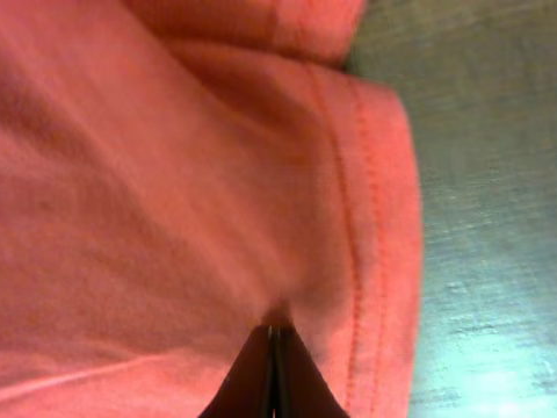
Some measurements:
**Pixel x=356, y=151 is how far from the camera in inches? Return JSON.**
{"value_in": 3.3}

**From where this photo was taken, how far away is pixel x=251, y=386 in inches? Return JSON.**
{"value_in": 2.5}

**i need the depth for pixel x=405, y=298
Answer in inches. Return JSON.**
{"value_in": 3.6}

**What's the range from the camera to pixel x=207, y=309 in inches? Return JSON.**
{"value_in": 3.8}

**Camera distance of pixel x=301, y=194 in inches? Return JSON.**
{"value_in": 3.4}

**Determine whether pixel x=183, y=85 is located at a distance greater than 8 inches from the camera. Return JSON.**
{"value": false}

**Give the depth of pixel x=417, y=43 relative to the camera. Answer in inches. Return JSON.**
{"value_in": 3.1}

